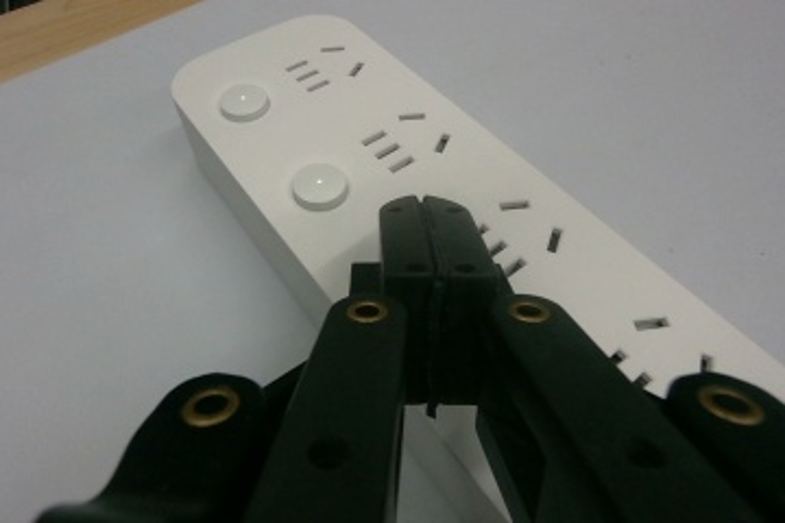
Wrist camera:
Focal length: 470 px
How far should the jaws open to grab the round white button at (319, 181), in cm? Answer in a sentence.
The round white button at (319, 181) is approximately 1.4 centimetres in width.

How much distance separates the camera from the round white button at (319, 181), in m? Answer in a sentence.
The estimated depth of the round white button at (319, 181) from the camera is 0.123 metres.

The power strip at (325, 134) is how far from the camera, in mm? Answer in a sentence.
The power strip at (325, 134) appears at a camera distance of 136 millimetres.

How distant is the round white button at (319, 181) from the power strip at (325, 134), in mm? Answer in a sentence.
The direct distance between the power strip at (325, 134) and the round white button at (319, 181) works out to 20 millimetres.

